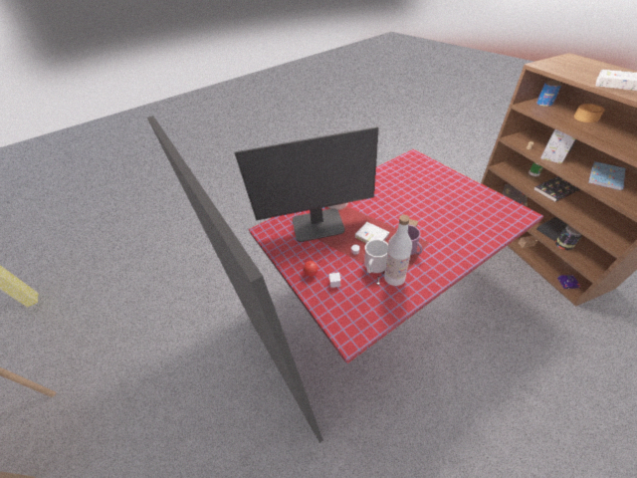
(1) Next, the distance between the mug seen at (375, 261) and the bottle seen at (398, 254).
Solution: 14 cm.
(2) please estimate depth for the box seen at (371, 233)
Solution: 126 cm.
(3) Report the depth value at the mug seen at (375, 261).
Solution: 110 cm.
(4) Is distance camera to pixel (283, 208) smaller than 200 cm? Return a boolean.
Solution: True
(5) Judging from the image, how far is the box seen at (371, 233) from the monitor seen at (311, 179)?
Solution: 34 cm.
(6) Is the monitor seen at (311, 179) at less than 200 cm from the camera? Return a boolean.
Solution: True
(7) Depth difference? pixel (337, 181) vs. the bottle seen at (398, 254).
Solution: 23 cm.
